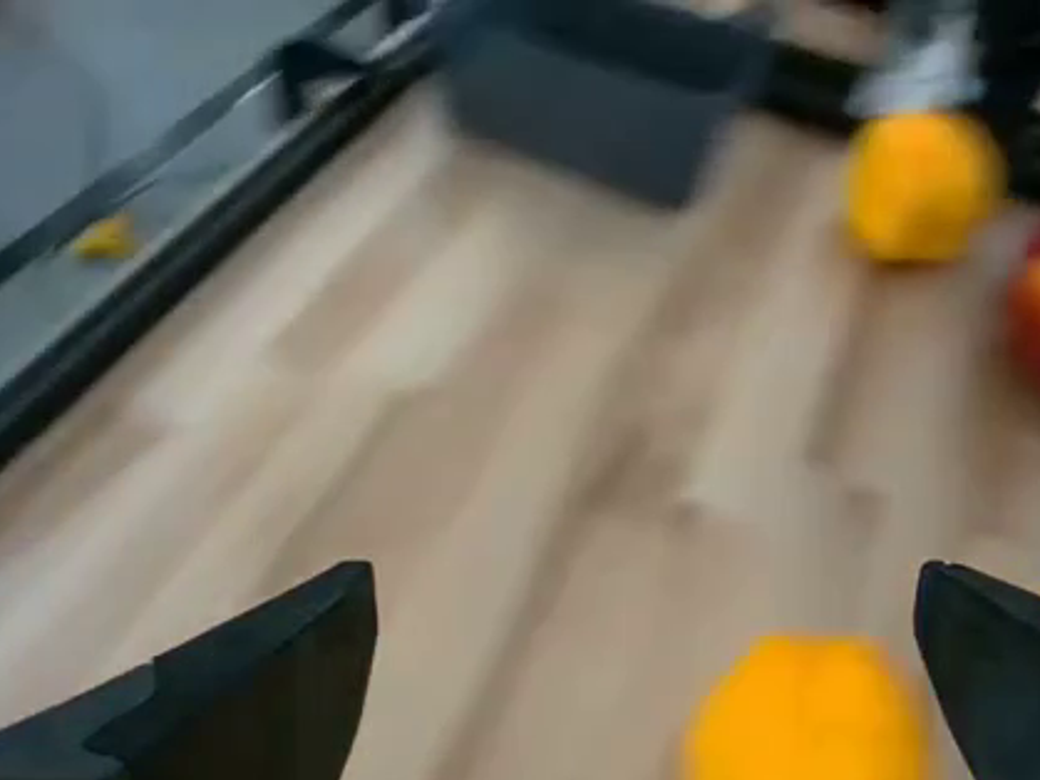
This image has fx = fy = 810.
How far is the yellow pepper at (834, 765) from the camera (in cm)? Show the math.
True size: about 7.8 cm
Opposite edges: (683, 765), (927, 765)
Size in pixels = 927 - 683 = 244 px
Depth = focal length * true size / size in pixels = 810 * 7.8 / 244 = 25.9 cm
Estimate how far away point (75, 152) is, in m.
1.729
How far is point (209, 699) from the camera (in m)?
0.068
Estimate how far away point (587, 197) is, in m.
0.489
